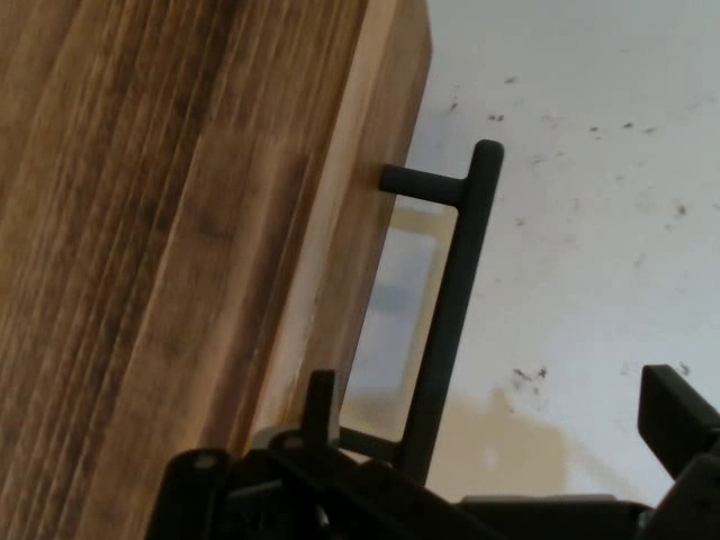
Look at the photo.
Q: How far back from the lens is point (x=251, y=207), in cm? Just the number.
A: 26.7
Q: How far back from the lens is the handle located at (x=450, y=305), in cm? Just the number.
A: 31.2
Q: How far back from the lens is point (x=308, y=59), in cm? Just the number.
A: 27.6
Q: How far back from the lens is point (x=676, y=123), in cm? Just the number.
A: 38.1
Q: How far back from the lens is point (x=188, y=295), in cm? Just the number.
A: 26.4
